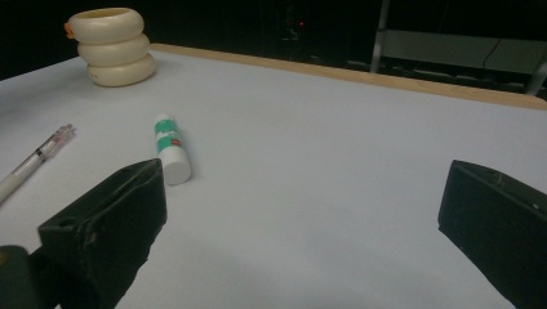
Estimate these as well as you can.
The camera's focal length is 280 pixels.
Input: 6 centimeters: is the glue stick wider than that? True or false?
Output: False
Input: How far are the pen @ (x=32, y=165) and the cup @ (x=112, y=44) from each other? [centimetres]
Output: 21.3 centimeters
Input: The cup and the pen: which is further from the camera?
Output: The cup
